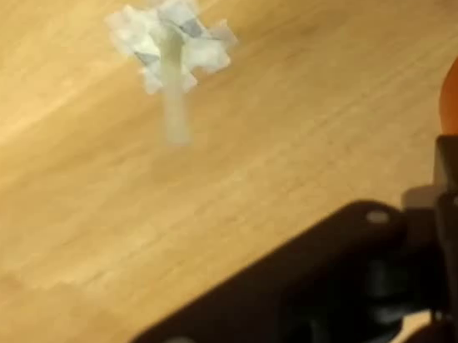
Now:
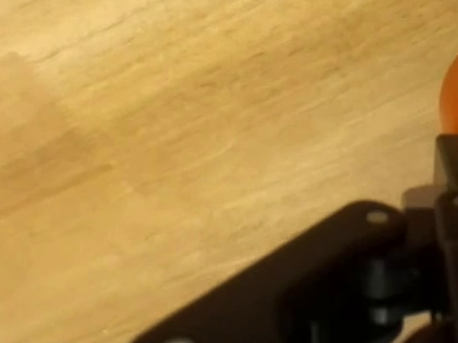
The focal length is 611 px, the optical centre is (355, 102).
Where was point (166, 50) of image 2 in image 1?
[201, 250]
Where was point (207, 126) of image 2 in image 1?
hidden
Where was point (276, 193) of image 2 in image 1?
hidden
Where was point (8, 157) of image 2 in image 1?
out of view
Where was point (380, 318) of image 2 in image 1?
on the gripper
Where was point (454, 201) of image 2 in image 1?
on the gripper
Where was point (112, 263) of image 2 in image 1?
out of view
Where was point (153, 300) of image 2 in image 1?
out of view
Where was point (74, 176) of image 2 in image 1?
out of view
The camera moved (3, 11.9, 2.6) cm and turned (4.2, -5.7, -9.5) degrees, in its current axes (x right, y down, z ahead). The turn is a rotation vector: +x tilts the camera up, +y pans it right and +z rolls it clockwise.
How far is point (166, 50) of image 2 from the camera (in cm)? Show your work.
Same point in image 1: (201, 250)
Lens distortion: small
With the camera's turn undone = (201, 250) rotated by (-4.2, 5.7, 9.5) degrees = (236, 272)
Disparity in y = 272 − 50 = 222 px
Pixels from centre = 272 − 102 = 170 px
Depth = (focal length × move down − pixels from centre × move ahead) ÷ disparity = (611 × 11.9 − 170 × 2.6) ÷ 222 = (7270.9 − 442) ÷ 222 = 6828.9 ÷ 222 = 30.8 cm
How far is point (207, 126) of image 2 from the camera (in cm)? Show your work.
Same point in image 1: hidden, so can't triangulate
Depth by eye ≈ 32.5 cm
